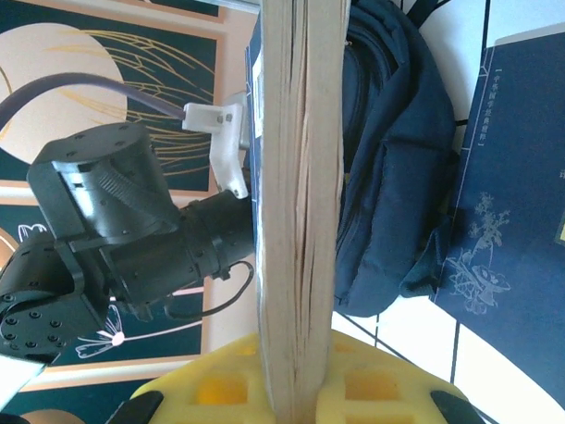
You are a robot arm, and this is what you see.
**Measure how far the navy book at [300, 176] and the spot at pixel [94, 290] are from each other.**
22.1 centimetres.

**What's the camera's distance to the navy book at [300, 176]?**
6.1 centimetres.

**What is the direct line distance between the spot at pixel [58, 338] and the spot at pixel [486, 231]?**
28.6 centimetres.

**Compute the depth of the spot at pixel [486, 231] in camera coordinates.**
23.4 centimetres.

**The spot at pixel [96, 147] or the spot at pixel [226, 127]: which one is nearer the camera?**
The spot at pixel [96, 147].

